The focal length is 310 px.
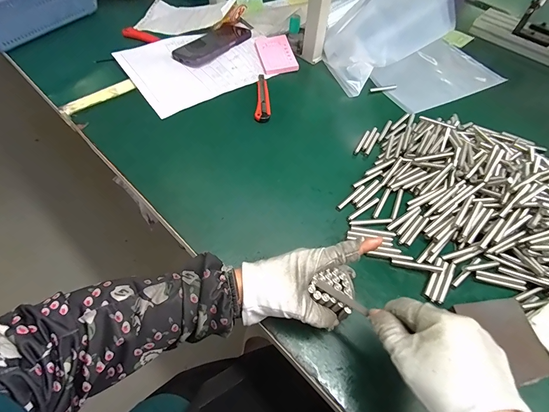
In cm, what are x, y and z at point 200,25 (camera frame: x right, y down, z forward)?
(-17.1, -41.7, 71.3)

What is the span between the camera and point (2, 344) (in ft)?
0.744

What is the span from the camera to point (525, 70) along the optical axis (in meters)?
0.792

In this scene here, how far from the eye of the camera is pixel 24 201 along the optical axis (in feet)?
5.646

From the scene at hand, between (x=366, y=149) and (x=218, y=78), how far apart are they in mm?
314

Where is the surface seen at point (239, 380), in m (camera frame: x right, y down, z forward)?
(-0.050, 0.246, 0.437)

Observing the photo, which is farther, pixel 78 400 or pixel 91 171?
pixel 91 171

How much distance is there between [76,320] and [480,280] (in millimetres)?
433

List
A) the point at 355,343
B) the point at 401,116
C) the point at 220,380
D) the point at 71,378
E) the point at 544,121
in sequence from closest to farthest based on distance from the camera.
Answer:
the point at 71,378 → the point at 355,343 → the point at 220,380 → the point at 401,116 → the point at 544,121

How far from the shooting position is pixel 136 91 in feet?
1.835

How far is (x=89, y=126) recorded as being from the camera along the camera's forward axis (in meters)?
0.502

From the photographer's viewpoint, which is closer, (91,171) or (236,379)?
(236,379)

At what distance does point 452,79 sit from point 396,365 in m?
0.638

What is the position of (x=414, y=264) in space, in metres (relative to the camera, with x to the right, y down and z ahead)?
(0.173, 0.073, 0.381)

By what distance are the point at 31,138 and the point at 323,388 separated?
1.905 m

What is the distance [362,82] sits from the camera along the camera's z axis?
0.593 m

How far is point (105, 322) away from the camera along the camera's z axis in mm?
260

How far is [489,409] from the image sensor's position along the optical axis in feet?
0.620

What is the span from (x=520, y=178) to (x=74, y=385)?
1.848 ft

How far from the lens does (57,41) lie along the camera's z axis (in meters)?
0.711

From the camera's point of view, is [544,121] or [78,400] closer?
[78,400]

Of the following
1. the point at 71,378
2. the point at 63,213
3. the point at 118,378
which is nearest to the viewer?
the point at 71,378

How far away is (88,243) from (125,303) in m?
2.004
